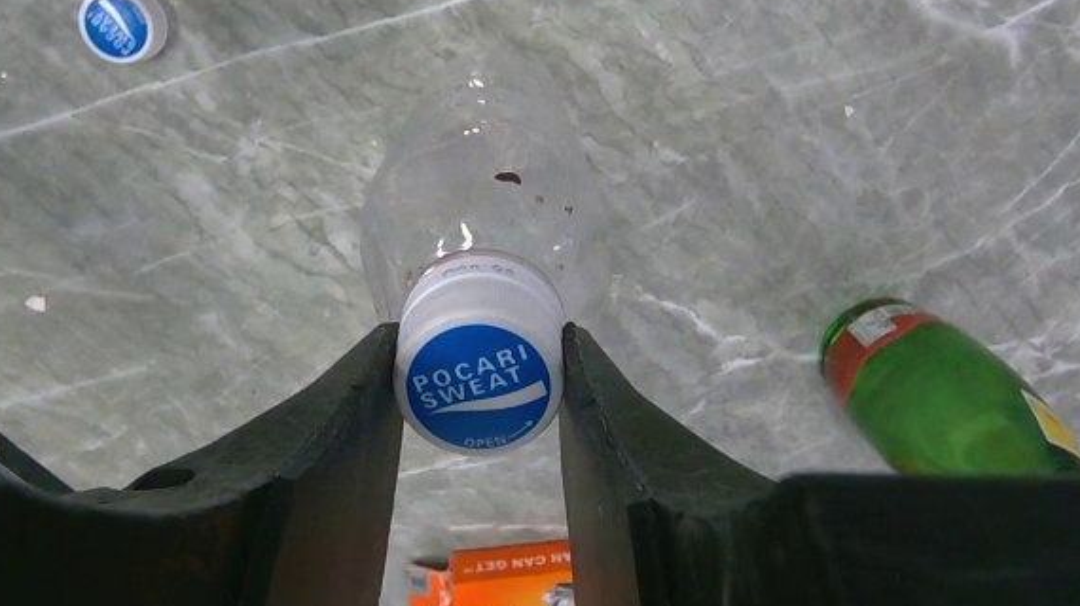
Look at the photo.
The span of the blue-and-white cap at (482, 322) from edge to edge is 28 mm.
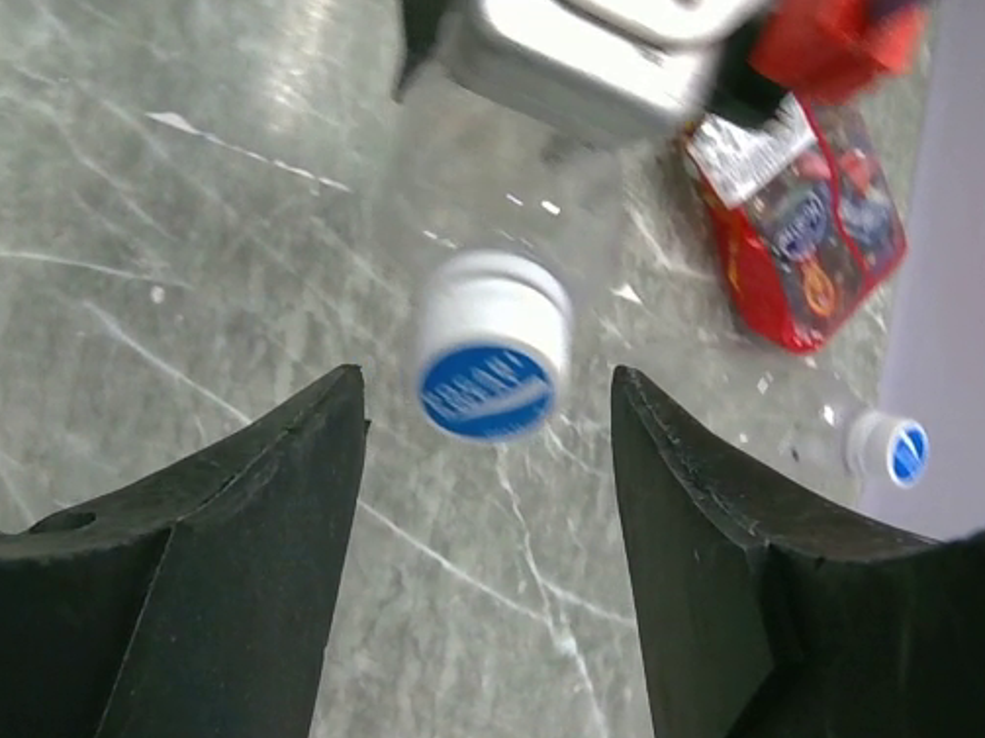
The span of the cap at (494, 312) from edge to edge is 27 mm.
